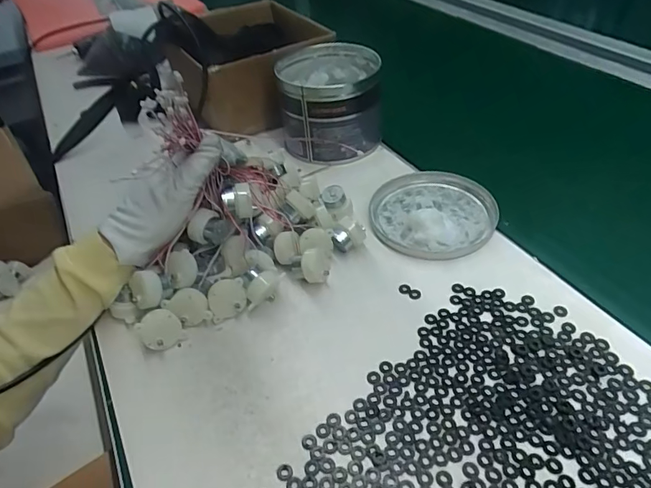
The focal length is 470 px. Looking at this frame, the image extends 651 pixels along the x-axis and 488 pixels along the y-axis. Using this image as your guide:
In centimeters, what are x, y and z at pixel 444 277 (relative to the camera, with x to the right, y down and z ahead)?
(10.9, 3.1, 42.5)

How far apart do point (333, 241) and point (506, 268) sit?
6.32 inches

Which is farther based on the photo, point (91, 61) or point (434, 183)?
point (91, 61)

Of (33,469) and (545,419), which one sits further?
(33,469)

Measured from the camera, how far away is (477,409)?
0.336 metres

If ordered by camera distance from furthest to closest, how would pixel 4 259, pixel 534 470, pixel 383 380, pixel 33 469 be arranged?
1. pixel 4 259
2. pixel 33 469
3. pixel 383 380
4. pixel 534 470

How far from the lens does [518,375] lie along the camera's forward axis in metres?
0.353

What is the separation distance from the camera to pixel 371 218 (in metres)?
0.491

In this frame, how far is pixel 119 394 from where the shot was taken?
1.189 feet

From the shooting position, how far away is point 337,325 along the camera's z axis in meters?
0.401

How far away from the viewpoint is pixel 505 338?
379 millimetres

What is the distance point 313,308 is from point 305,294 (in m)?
0.019

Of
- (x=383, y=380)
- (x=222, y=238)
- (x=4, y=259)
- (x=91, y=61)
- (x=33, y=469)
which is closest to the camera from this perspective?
(x=383, y=380)

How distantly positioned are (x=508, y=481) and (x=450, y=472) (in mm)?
36

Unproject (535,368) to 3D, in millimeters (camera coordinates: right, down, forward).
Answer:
(161, 95, 356)

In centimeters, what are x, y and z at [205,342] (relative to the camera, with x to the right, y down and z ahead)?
(-10.3, 8.4, 39.7)

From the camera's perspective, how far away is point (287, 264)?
44.2 centimetres

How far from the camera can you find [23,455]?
0.495 metres

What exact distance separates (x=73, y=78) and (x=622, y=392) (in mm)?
869

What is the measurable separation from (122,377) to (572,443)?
13.23 inches

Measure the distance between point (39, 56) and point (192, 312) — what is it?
768 millimetres

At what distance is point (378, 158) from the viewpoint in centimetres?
58.0

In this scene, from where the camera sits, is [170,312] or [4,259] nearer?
[170,312]
